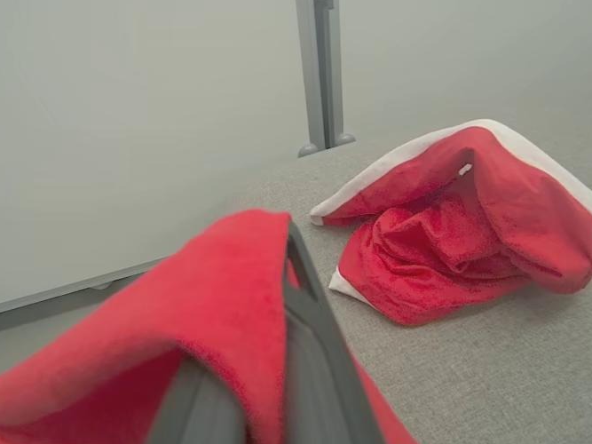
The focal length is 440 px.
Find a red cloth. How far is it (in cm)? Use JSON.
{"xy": [476, 230], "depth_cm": 24.9}
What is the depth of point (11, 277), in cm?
76.6
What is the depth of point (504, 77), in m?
0.833
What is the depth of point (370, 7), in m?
0.710
